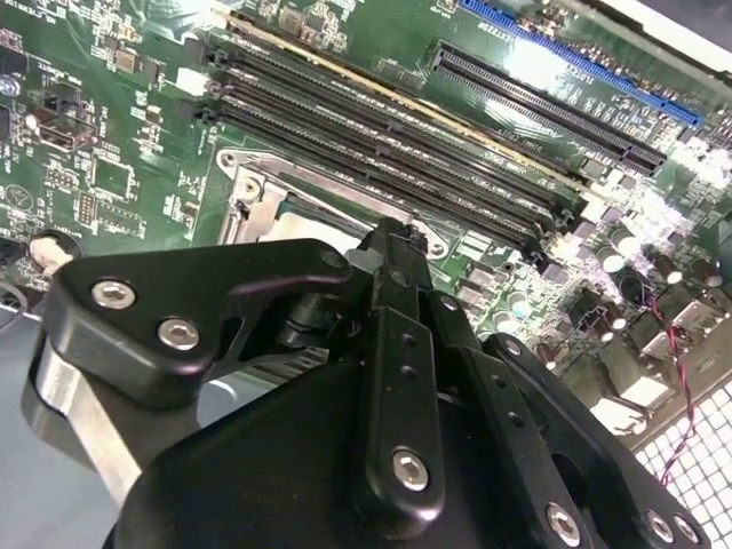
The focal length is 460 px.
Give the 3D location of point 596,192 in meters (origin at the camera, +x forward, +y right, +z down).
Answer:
(0.173, 0.089, -0.031)

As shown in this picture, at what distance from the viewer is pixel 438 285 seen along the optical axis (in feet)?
0.676

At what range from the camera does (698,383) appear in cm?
18.3

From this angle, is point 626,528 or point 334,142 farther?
point 334,142

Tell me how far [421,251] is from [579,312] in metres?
0.095

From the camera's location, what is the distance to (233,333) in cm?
9.3

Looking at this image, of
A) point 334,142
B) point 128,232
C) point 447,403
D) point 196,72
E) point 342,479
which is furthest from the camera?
point 128,232

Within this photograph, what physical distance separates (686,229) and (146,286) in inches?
7.83

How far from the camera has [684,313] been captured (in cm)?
18.5

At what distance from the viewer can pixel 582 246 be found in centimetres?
18.9

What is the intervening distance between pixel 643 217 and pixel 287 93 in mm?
147

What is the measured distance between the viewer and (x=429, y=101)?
0.164 meters

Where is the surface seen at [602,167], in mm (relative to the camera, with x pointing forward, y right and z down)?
(170, 90, -39)

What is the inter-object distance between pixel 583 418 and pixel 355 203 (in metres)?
0.117

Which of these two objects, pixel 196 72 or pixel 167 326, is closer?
pixel 167 326

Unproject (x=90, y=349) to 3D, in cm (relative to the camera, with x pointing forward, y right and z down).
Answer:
(6.5, -4.0, 1.1)

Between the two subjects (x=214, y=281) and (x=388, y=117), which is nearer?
(x=214, y=281)

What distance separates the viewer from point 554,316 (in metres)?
0.210

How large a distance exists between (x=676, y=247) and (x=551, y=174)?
67mm

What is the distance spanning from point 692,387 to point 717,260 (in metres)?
0.054

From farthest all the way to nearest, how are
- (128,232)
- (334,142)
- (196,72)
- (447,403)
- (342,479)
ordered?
1. (128,232)
2. (334,142)
3. (196,72)
4. (447,403)
5. (342,479)

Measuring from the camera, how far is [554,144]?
168 millimetres

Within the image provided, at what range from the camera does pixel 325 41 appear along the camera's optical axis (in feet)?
0.515
